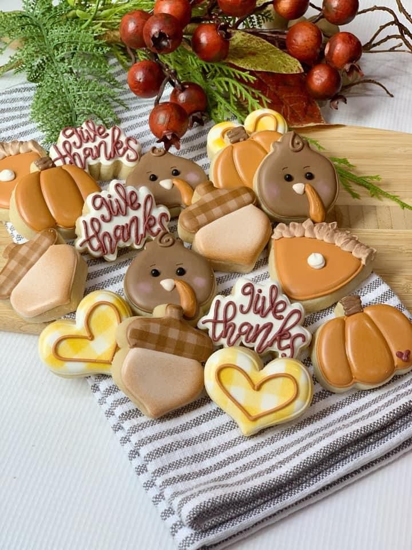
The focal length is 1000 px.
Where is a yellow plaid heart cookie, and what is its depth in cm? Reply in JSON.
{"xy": [257, 388], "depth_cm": 64.3}
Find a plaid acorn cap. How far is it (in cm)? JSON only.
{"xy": [170, 335], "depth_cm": 64.9}
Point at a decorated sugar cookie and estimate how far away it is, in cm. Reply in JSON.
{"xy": [257, 319], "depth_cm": 66.8}
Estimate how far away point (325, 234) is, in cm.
70.0
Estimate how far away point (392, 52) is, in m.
0.884
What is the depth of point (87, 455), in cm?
64.8
